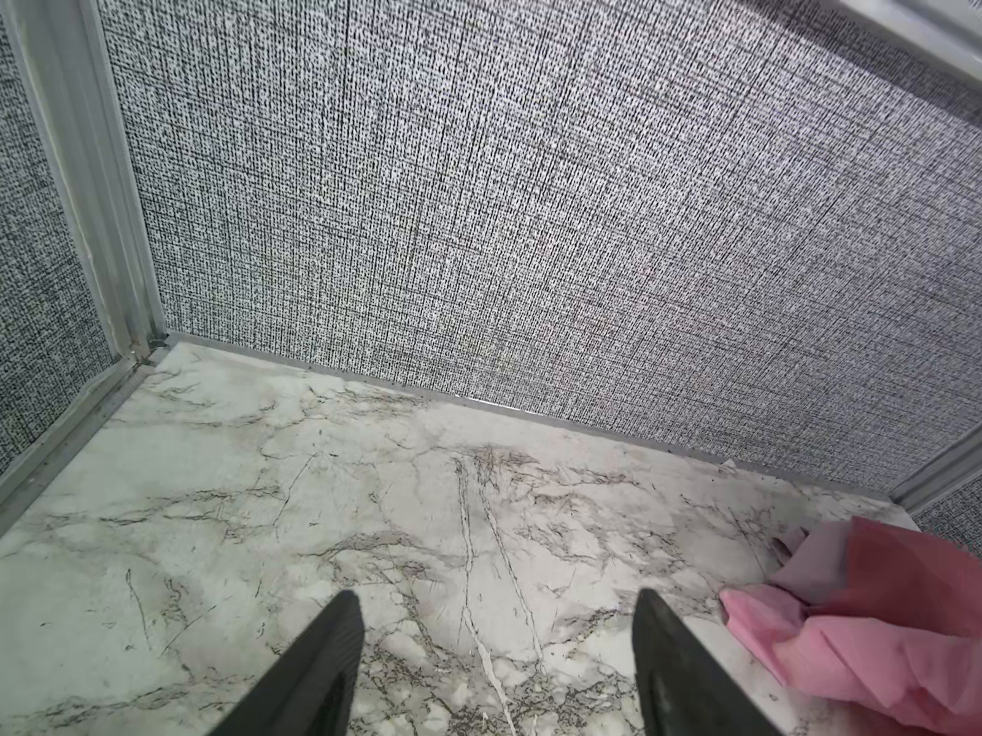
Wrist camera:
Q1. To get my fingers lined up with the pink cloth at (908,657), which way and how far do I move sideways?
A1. 13.1 inches to the right.

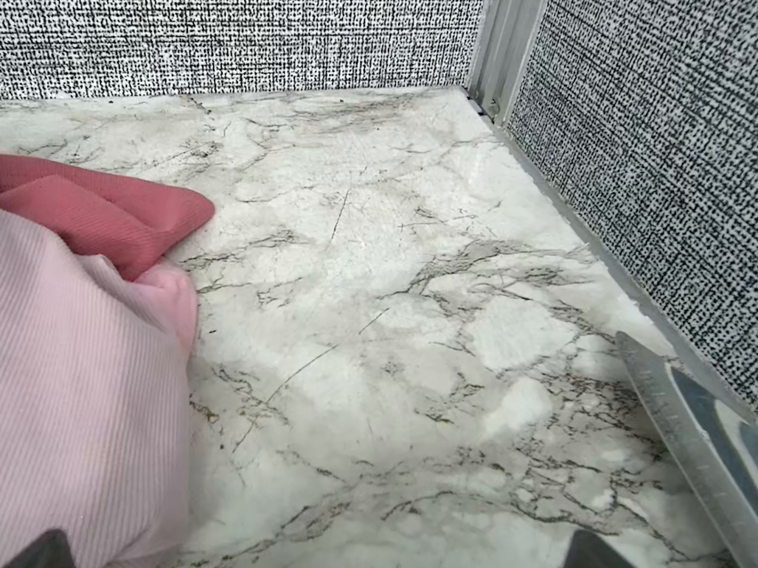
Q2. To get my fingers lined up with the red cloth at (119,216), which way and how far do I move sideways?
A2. 3.7 inches to the left.

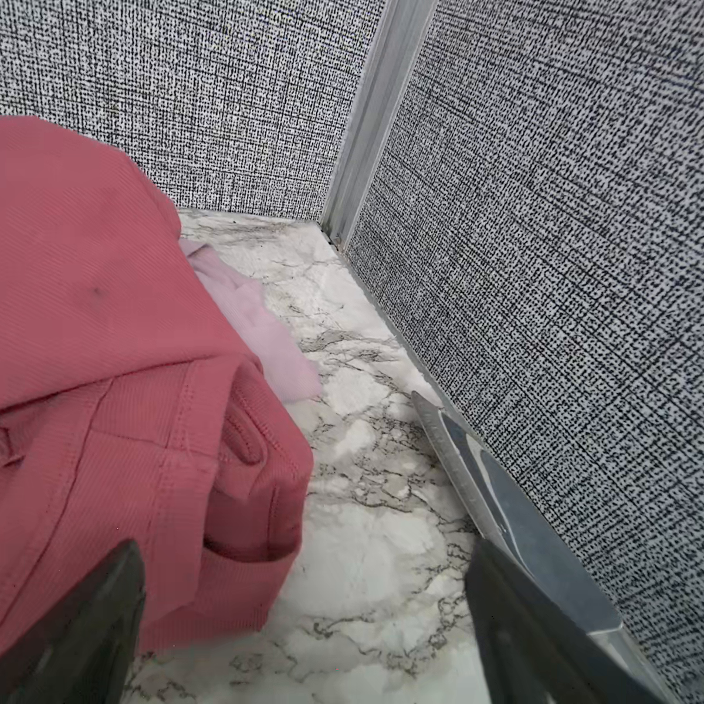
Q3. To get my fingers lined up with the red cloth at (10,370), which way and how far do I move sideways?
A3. 4.2 inches to the left.

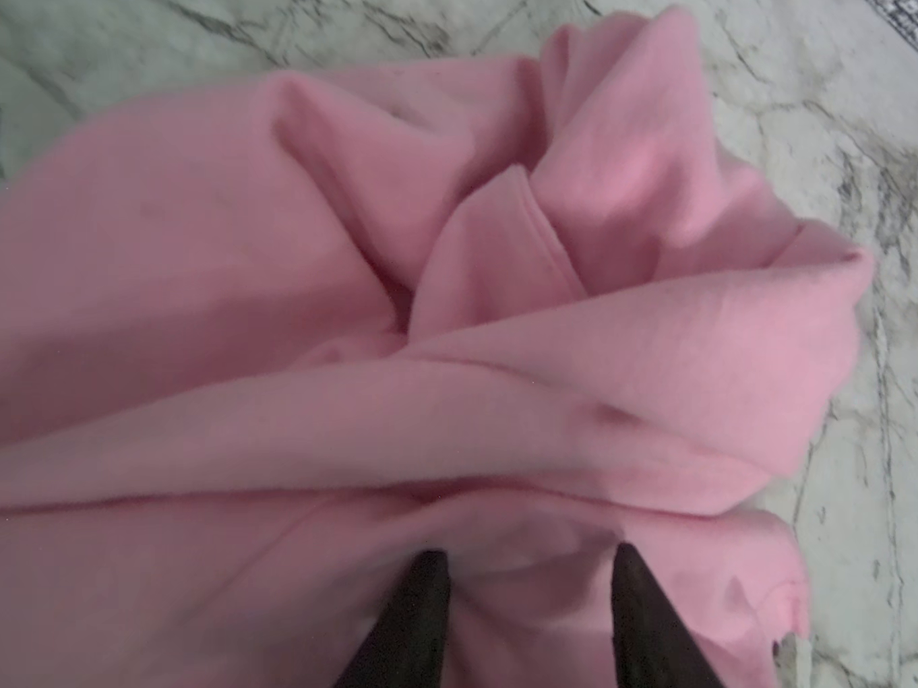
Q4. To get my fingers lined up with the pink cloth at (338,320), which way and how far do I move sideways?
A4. 1.6 inches to the left.

